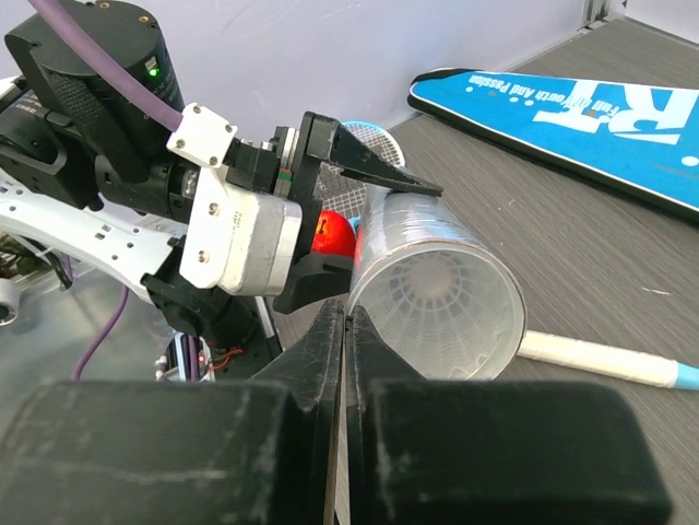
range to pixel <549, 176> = 54.2 centimetres
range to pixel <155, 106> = 15.0 centimetres
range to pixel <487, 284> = 16.4 centimetres
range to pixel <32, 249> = 66.6 centimetres
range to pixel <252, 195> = 16.3 centimetres
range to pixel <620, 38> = 66.7 centimetres
